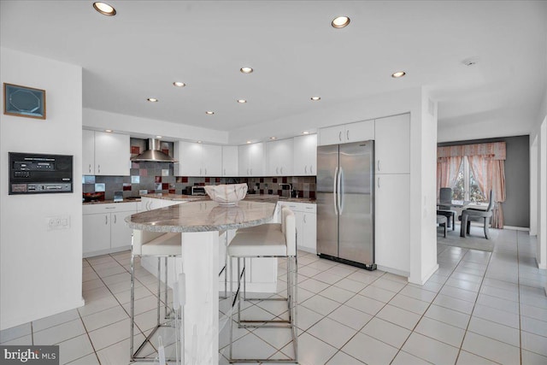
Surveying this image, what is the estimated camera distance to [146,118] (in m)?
4.47

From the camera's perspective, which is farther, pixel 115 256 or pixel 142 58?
pixel 115 256

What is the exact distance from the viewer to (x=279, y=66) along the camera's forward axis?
2.50m

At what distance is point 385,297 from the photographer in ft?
8.93

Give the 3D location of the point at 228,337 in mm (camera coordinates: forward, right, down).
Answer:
(2047, -361, 1244)

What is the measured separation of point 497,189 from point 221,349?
7.78 meters

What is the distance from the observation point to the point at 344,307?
252 centimetres

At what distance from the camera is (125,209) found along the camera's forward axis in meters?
4.41

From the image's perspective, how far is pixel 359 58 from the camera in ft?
7.66

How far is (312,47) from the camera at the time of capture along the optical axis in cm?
214

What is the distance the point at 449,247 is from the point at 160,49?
18.1ft

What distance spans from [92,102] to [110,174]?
4.47ft

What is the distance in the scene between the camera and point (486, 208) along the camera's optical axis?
5.66 m

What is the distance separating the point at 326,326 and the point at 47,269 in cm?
253

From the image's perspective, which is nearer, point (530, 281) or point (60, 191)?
point (60, 191)

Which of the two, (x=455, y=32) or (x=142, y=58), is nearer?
(x=455, y=32)

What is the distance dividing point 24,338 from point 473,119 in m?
6.90

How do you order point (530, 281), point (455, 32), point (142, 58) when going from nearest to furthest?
point (455, 32) < point (142, 58) < point (530, 281)

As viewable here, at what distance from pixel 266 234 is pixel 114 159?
12.3ft

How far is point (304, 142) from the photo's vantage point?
4.65 metres

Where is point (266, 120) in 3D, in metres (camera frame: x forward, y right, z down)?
(4.74, -0.14, -1.16)

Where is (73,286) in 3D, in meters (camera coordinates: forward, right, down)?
(2.44, -1.92, 1.00)

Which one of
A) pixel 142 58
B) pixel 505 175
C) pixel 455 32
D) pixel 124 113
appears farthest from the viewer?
pixel 505 175
